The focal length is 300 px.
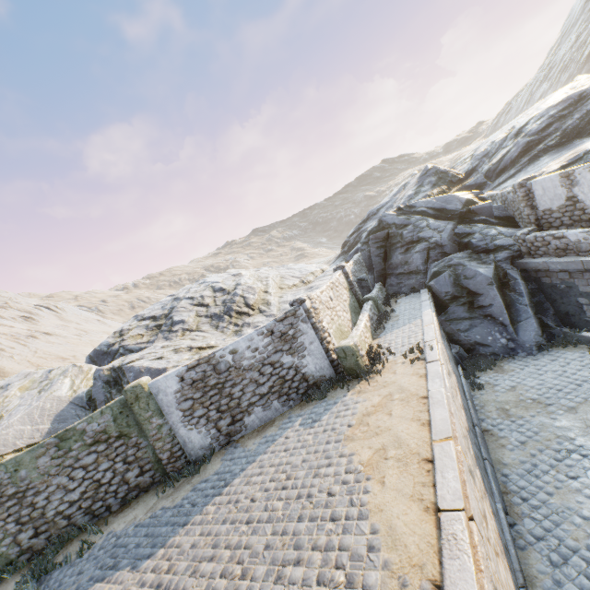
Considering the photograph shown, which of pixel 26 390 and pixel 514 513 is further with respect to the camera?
pixel 26 390

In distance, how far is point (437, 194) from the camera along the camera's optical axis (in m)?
21.7

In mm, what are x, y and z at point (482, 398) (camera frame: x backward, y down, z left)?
(-11070, 3892, -7040)

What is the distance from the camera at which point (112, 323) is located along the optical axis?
71.1 metres

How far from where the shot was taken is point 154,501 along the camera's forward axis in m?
8.55

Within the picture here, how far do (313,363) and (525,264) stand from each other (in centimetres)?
1043

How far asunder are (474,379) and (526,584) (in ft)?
23.5

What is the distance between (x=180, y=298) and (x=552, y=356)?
20613mm

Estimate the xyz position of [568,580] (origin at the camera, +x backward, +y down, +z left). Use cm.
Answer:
(-557, 539, -516)

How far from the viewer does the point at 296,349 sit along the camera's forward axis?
1009 centimetres

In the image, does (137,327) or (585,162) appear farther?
(137,327)

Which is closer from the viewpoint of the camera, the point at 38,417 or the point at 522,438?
the point at 522,438

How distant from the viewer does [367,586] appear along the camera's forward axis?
398 centimetres

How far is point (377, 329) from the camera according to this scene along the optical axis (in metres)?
13.3

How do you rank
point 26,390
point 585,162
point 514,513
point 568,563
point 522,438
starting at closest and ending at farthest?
point 568,563, point 514,513, point 522,438, point 26,390, point 585,162

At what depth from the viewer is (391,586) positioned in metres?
3.86

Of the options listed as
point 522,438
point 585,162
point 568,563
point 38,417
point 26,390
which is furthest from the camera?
point 585,162

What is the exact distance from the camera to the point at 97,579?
660cm

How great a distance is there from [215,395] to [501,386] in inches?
416

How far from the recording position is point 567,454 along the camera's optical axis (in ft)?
25.3

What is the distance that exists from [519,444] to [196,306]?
54.0 feet

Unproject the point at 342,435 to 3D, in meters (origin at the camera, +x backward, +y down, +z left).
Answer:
(-7.33, 3.49, -1.18)

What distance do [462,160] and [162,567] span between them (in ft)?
111
